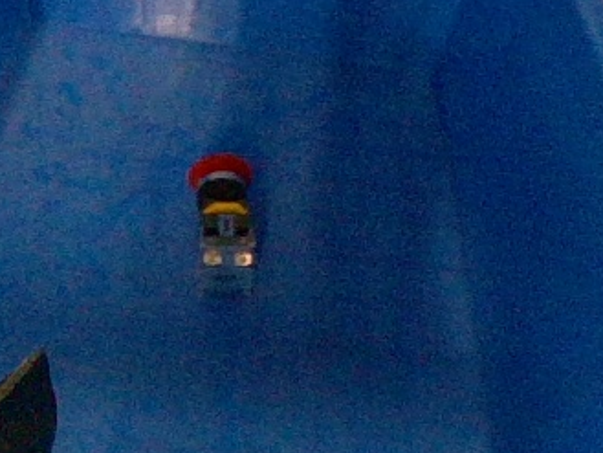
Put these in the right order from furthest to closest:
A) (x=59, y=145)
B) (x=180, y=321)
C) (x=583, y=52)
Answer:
1. (x=59, y=145)
2. (x=180, y=321)
3. (x=583, y=52)

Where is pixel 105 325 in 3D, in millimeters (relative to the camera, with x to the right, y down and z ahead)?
(-108, 55, 404)

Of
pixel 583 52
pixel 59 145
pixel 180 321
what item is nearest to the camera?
pixel 583 52

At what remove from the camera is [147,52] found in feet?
1.818

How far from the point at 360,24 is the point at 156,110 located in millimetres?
166

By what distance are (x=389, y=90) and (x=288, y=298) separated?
0.682 feet

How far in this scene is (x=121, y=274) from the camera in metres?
0.429

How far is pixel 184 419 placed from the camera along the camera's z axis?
376 mm

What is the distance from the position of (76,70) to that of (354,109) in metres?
0.203

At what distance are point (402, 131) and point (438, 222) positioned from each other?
0.282 ft

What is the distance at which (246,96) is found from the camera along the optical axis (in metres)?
0.541

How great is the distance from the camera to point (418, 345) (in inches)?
16.77

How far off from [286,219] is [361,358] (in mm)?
107

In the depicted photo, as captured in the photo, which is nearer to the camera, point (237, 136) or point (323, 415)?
point (323, 415)

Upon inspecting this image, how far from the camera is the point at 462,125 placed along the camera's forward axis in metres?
0.504

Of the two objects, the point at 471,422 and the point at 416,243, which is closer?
the point at 471,422

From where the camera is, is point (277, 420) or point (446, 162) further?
point (446, 162)

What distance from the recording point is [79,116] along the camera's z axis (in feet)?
1.653

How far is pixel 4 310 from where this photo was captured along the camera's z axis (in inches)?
15.76

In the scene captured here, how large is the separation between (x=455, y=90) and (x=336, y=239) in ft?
0.483

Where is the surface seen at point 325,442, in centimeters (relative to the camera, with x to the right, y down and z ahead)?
(1.2, 11.1, 37.9)

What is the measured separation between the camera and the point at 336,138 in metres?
0.525

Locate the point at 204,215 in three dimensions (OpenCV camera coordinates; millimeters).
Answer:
(-55, -6, 416)
